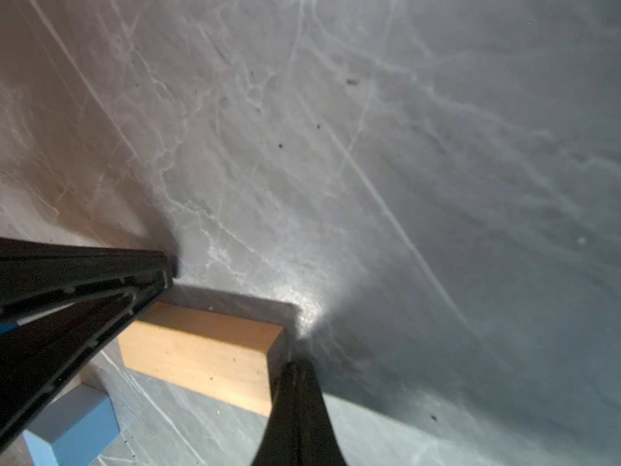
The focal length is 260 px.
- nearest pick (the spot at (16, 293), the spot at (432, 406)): the spot at (16, 293)
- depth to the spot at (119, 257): 0.088 m
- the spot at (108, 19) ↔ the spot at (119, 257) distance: 0.080 m
